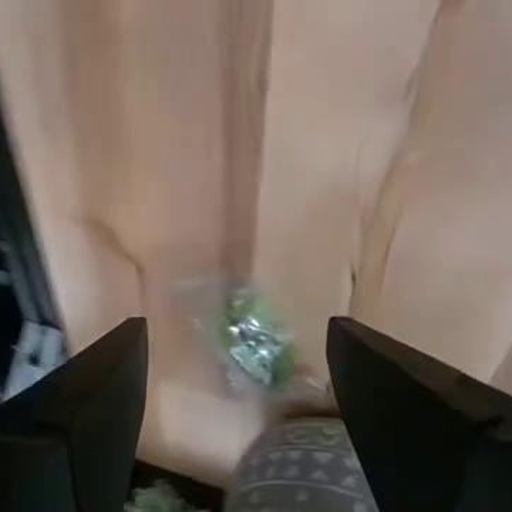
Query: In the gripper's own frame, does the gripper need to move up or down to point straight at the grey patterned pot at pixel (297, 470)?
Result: down
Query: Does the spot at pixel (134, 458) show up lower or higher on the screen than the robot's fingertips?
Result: lower
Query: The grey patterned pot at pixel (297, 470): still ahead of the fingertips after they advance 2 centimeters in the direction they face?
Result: yes
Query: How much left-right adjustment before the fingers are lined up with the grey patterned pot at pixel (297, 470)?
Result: right 2.6 centimeters
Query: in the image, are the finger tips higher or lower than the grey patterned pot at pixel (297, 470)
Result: higher
